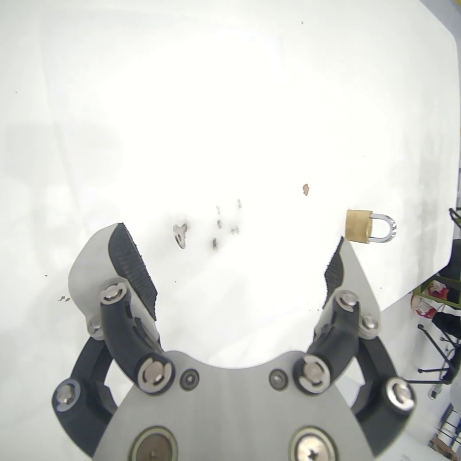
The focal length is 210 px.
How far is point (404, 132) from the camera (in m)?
0.350
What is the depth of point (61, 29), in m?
0.123
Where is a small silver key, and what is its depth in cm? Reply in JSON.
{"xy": [180, 232], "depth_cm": 18.3}
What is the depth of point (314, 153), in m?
0.252
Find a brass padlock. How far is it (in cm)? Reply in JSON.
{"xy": [363, 224], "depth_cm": 27.8}
